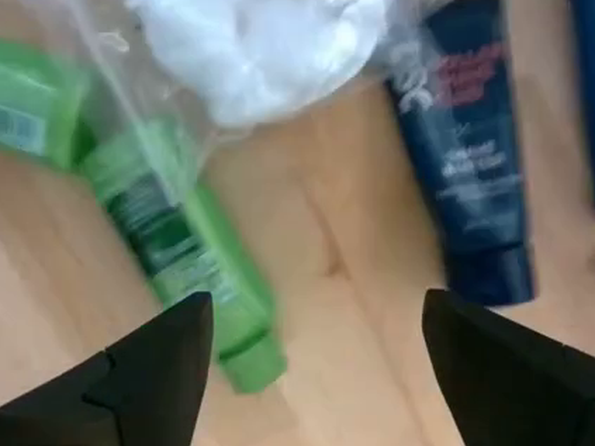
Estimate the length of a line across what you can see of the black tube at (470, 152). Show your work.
True size: about 3.3 cm
Edges: (411, 160), (517, 146)
Apparent size = sqrt((517 - 411)^2 + (160 - 146)^2) = 107 px
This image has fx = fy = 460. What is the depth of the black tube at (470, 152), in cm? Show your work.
Distance from the camera = focal length * true size / apparent size = 460 * 3.3 / 107 = 14.2 cm
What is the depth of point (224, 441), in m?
0.19
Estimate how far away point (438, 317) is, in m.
0.10
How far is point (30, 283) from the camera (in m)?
0.18
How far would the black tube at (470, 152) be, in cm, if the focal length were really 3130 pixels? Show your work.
Distance from the camera = focal length * true size / apparent size = 3130 * 3.3 / 107 = 96.5 cm
